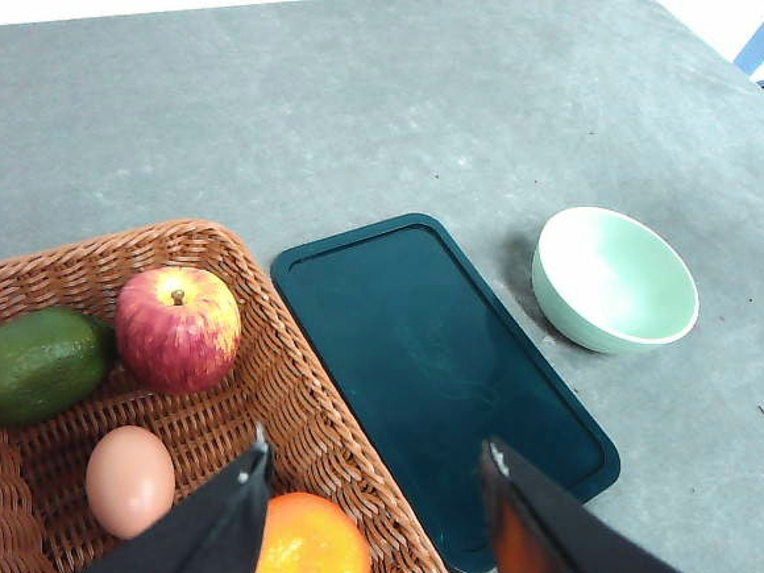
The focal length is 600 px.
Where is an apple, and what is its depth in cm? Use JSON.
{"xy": [178, 328], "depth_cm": 33.2}
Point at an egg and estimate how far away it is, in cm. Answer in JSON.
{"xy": [131, 481], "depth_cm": 30.6}
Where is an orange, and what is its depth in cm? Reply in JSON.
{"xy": [307, 565], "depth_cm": 28.6}
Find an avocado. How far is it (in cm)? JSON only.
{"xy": [32, 365], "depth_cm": 31.7}
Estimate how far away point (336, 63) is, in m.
0.65
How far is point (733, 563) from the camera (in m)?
0.42
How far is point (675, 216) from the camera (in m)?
0.64
